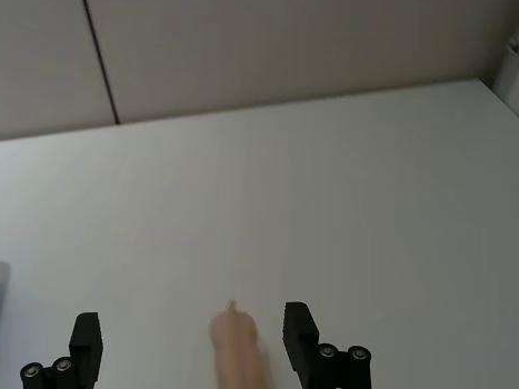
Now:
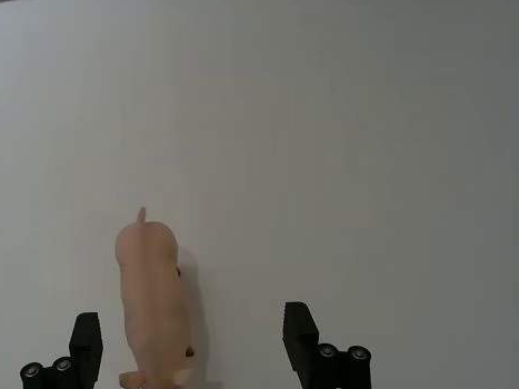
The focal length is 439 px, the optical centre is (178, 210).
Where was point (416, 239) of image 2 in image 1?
[452, 341]
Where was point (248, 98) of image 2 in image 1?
[308, 215]
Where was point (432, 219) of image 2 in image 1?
[466, 325]
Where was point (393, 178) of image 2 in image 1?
[431, 289]
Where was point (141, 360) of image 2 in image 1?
out of view
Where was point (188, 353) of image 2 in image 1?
out of view
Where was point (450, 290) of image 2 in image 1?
[483, 387]
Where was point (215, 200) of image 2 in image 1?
[282, 298]
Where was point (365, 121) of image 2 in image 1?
[405, 240]
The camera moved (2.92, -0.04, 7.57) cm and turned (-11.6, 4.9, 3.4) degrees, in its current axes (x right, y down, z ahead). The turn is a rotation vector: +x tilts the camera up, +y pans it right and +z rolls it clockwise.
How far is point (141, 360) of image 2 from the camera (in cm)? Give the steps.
Same point in image 1: out of view, so can't triangulate
Depth by eye ≈ 18.0 cm
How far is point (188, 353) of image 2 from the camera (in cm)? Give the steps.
Same point in image 1: out of view, so can't triangulate
Depth by eye ≈ 20.5 cm
